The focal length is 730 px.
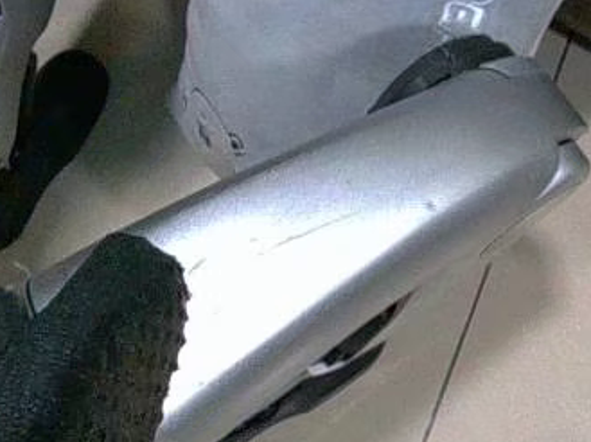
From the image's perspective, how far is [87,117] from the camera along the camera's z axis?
654 mm

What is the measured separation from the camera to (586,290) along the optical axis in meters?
0.579

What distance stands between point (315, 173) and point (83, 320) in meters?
0.142

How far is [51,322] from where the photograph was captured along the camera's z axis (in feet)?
0.265

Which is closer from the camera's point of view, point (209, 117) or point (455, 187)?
point (455, 187)

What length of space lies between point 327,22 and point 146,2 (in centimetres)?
37.1

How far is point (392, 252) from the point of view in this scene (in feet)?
0.700

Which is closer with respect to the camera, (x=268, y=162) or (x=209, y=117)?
(x=268, y=162)

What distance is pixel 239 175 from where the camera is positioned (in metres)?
0.221

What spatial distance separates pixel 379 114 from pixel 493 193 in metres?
0.046

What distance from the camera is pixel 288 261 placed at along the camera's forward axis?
0.204 metres

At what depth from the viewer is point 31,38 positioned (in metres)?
0.537

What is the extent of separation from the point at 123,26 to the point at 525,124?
1.742 feet

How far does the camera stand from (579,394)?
56.2 centimetres

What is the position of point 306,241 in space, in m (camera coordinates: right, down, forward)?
(0.004, 0.006, 0.207)

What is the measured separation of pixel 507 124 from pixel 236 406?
13.1 centimetres

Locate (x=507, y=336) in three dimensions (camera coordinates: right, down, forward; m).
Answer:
(0.175, 0.096, 0.580)

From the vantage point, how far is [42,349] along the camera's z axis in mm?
75

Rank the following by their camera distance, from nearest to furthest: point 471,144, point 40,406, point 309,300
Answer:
1. point 40,406
2. point 309,300
3. point 471,144

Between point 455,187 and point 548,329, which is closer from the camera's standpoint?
point 455,187

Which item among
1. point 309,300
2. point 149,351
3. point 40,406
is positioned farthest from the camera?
point 309,300

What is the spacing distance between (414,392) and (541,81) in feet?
1.193

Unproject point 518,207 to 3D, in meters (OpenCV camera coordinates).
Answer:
(0.078, -0.005, 0.245)
